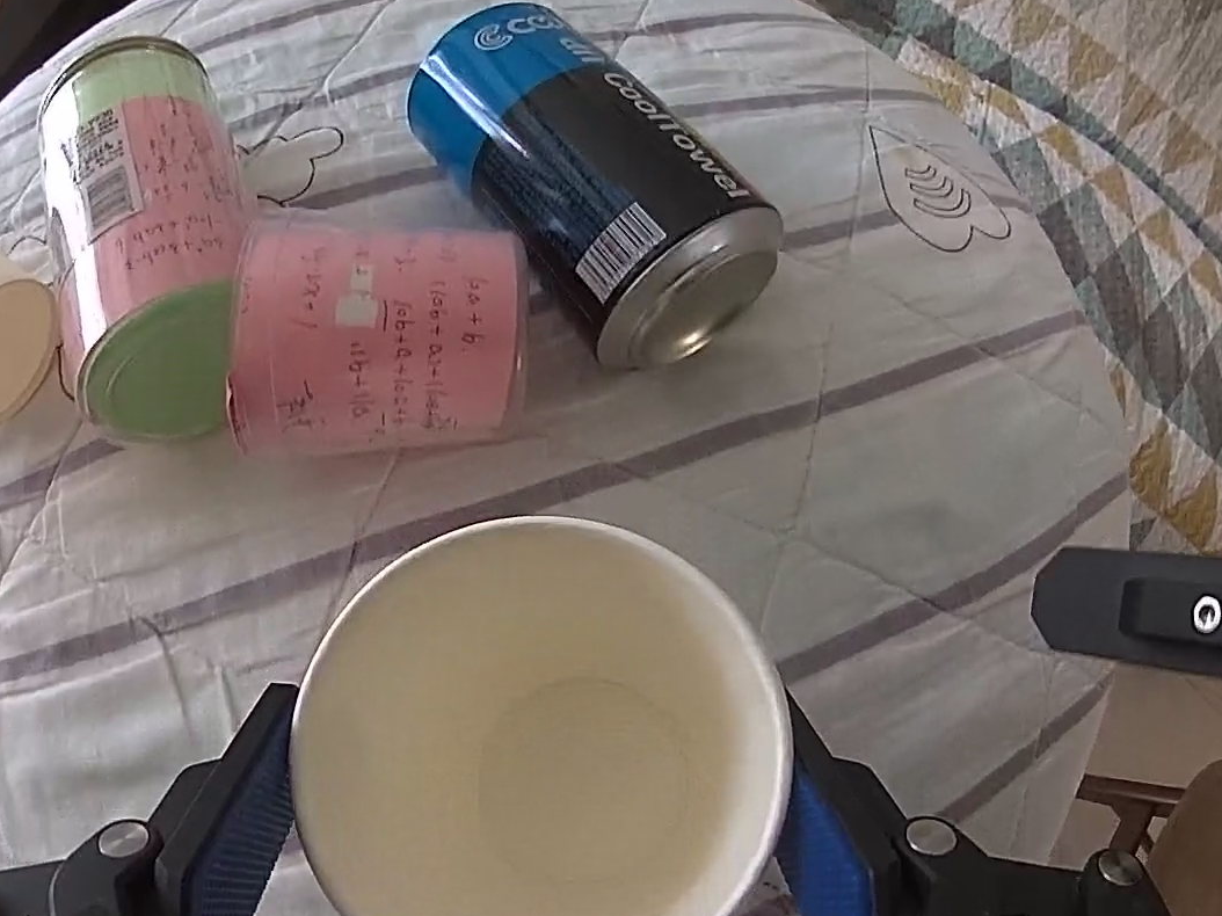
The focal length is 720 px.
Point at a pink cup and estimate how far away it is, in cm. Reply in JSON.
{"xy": [371, 337], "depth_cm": 15.1}
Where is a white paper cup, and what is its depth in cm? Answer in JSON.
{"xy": [545, 740], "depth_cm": 10.3}
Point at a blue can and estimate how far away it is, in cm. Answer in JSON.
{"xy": [654, 244], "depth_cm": 15.5}
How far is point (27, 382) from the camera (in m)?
0.196
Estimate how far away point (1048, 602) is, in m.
0.098
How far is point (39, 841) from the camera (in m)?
0.158
